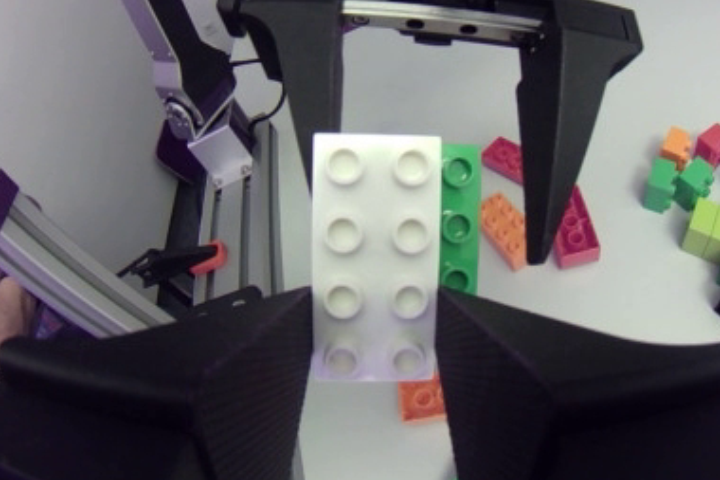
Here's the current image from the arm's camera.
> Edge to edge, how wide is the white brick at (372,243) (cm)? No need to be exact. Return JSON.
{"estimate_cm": 3}
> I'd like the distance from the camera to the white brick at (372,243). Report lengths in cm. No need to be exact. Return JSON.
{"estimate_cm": 11}
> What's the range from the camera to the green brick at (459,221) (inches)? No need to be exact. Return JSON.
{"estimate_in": 5}
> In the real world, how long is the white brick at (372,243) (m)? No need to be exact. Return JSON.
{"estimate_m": 0.06}
